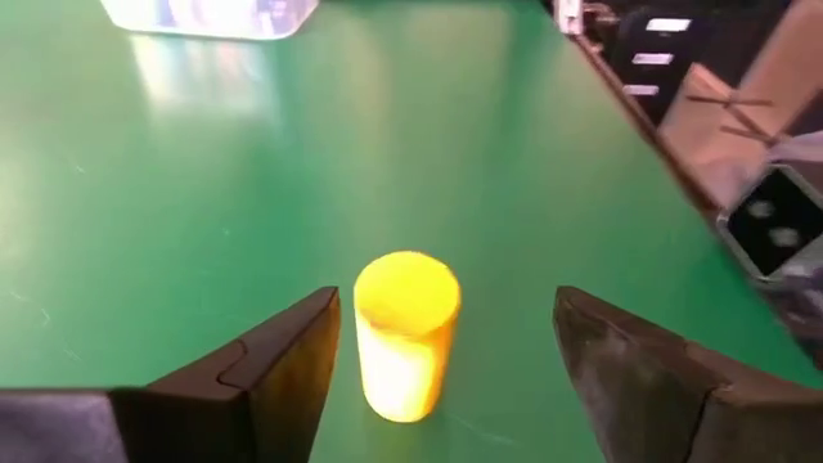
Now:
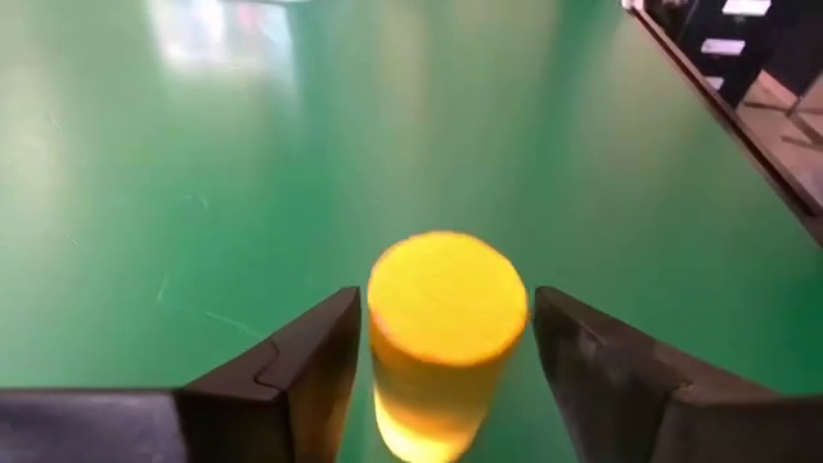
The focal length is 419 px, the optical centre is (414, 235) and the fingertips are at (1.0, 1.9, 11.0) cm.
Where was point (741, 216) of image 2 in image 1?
[655, 213]
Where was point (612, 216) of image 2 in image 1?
[556, 219]
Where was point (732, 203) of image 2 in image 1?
[649, 202]
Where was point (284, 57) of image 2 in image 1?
[267, 92]
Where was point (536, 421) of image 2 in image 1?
[487, 372]
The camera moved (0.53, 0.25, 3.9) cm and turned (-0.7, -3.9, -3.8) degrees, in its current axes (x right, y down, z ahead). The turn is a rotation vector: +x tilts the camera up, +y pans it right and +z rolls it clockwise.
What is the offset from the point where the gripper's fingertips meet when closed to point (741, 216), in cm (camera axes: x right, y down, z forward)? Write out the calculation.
In image 1: (655, 213)
Lens distortion: small
With the camera's turn undone = (655, 213) rotated by (0.7, 3.9, 3.8) degrees = (696, 225)
Disparity in x = 696 - 741 = -45 px
Pixels from centre = 696 - 414 = 282 px
Depth = (focal length * move right - pixels from centre * move ahead) / disparity = (419 * 0.53 - 282 * 3.9) / (-45) = (222.07 - 1099.8) / (-45) = -877.73 / (-45) = 19.5 cm
Right of the camera ≈ 15.5 cm
Down from the camera ≈ -0.9 cm
From the fingertips = (right, down, depth) - fingertips = (15.5, -0.9, 19.5) - (1.0, 1.9, 11.0) = (14.5, -2.8, 8.5) cm
Between the fingers? no
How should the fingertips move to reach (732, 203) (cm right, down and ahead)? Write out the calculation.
In image 1: (649, 202)
Lens distortion: small
With the camera's turn undone = (649, 202) rotated by (0.7, 3.9, 3.8) degrees = (690, 213)
Disparity in x = 690 - 732 = -42 px
Pixels from centre = 690 - 414 = 276 px
Depth = (focal length * move right - pixels from centre * move ahead) / disparity = (419 * 0.53 - 276 * 3.9) / (-42) = (222.07 - 1076.4) / (-42) = -854.33 / (-42) = 20.3 cm
Right of the camera ≈ 15.6 cm
Down from the camera ≈ -1.6 cm
From the fingertips = (right, down, depth) - fingertips = (15.6, -1.6, 20.3) - (1.0, 1.9, 11.0) = (14.6, -3.5, 9.3) cm
Between the fingers? no
